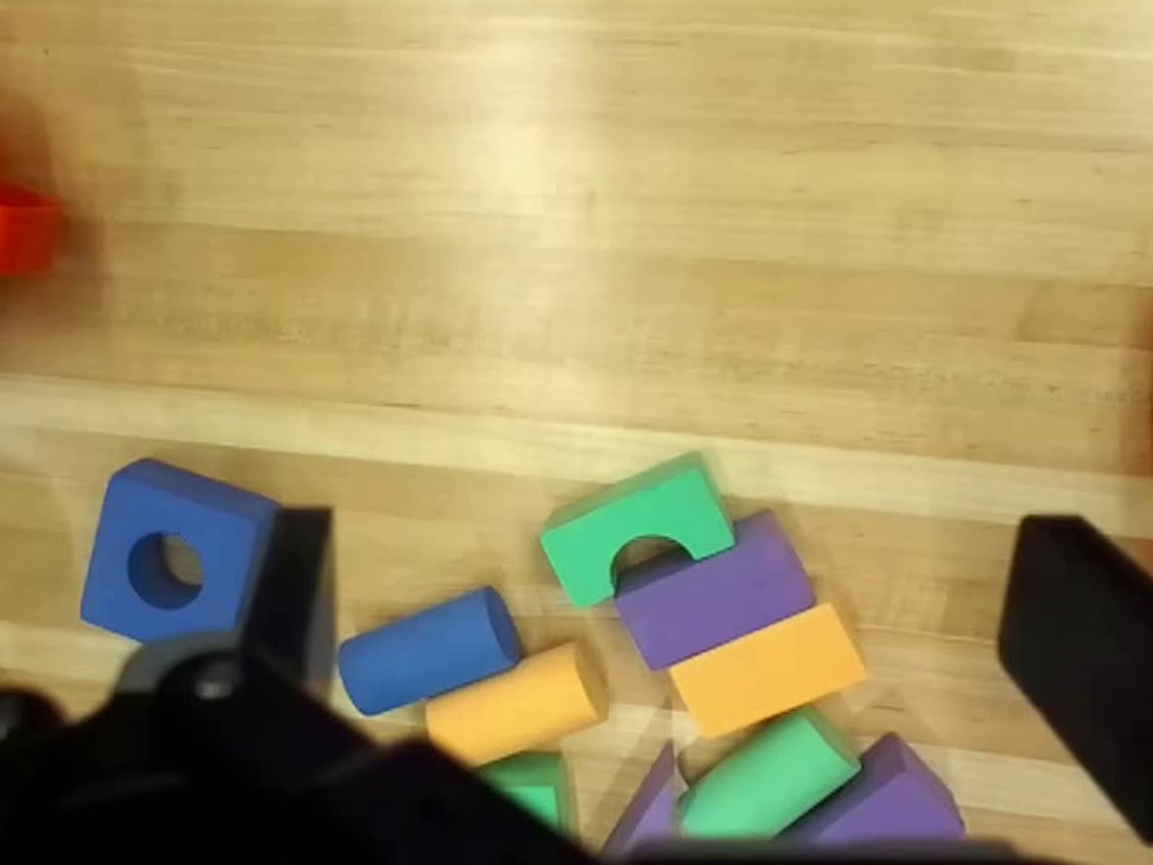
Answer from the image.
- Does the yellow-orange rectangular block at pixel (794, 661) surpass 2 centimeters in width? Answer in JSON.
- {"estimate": true}
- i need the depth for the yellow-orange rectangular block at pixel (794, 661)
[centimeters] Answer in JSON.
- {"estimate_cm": 51.9}
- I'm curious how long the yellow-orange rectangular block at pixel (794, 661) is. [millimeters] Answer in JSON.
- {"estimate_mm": 74}
